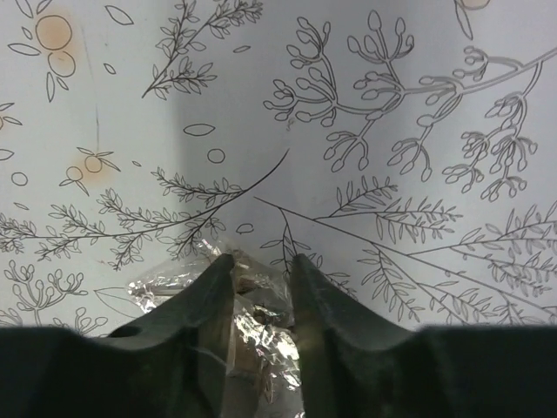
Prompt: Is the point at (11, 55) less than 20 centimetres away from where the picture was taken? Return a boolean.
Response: true

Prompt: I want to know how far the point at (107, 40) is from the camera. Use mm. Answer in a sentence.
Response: The z-distance from the camera to the point at (107, 40) is 126 millimetres.

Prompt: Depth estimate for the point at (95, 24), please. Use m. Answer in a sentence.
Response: From where the picture was taken, the point at (95, 24) is about 0.125 metres away.

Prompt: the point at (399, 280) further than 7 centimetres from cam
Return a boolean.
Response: true

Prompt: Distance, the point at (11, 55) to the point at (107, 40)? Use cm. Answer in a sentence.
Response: A string stretched from the point at (11, 55) to the point at (107, 40) would measure 3.5 centimetres.

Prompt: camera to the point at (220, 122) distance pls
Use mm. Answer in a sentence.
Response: The point at (220, 122) sits 135 millimetres from the camera.

